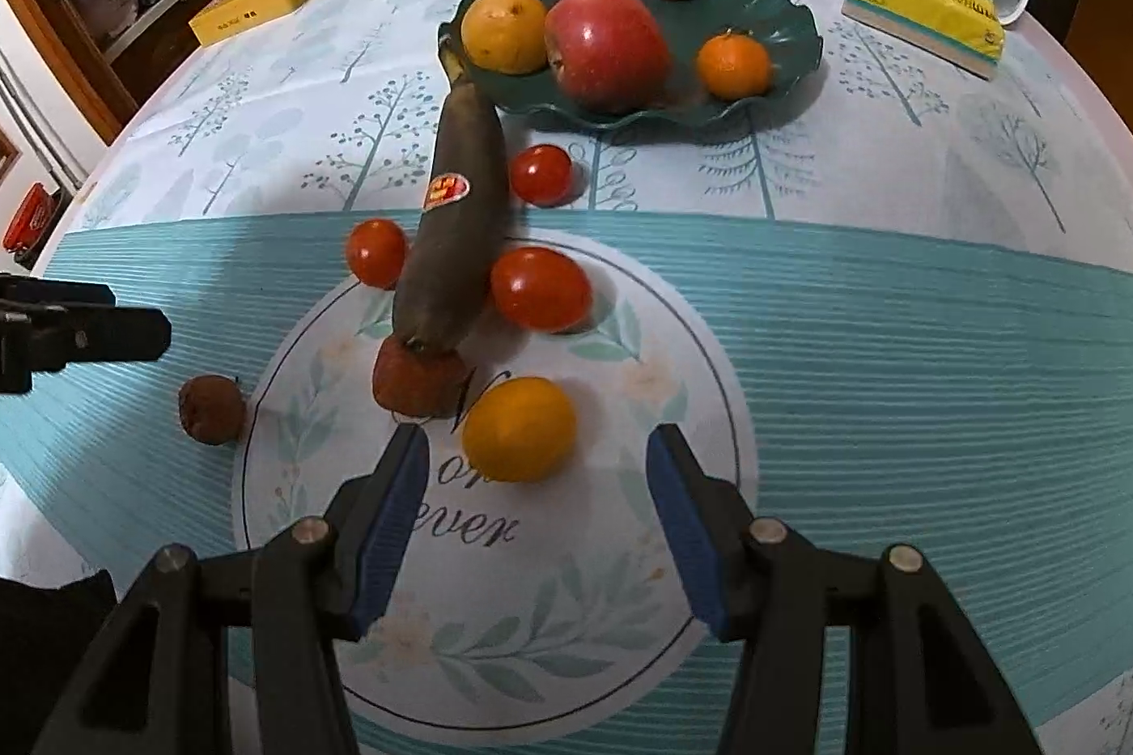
> If the items were numbered upward starting from the bottom of the picture, which of the apple or the yellow fruit at [519, 433] gets the smaller number?
The yellow fruit
> With y pointing up, when moving the mouse from the yellow fruit at [519, 433] to the apple, is the vertical offset positive or negative?
Positive
